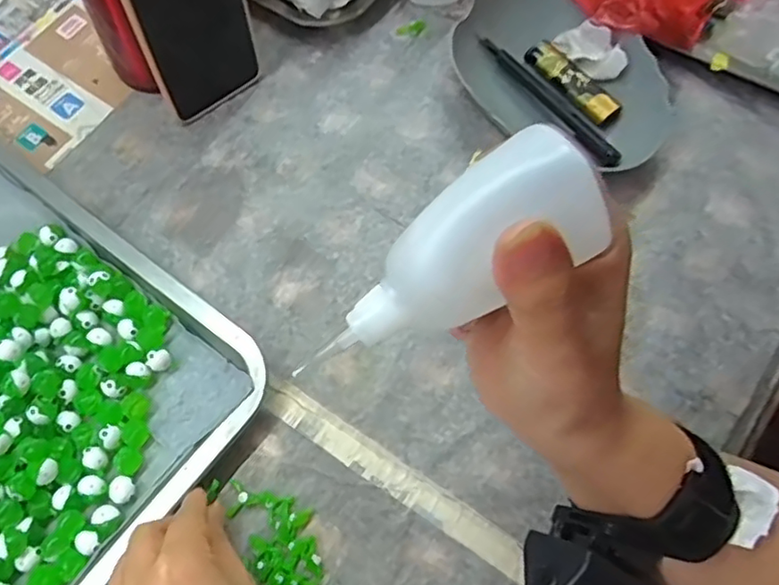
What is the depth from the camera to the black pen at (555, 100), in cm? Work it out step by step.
Opposite edges: (486, 38), (616, 166)
True span parallel to the image plane: about 12.8 cm
Apparent span = sqrt((616 - 486)^2 + (166 - 38)^2) = 182 px
Focal length: about 600 px
Distance from the camera = focal length * true span / apparent span = 600 * 12.8 / 182 = 42.2 cm
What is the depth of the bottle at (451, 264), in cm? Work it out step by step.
Opposite edges: (291, 374), (607, 206)
True span parallel to the image plane: about 10.6 cm
Apparent span = sqrt((607 - 291)^2 + (374 - 206)^2) = 358 px
Distance from the camera = focal length * true span / apparent span = 600 * 10.6 / 358 = 17.8 cm
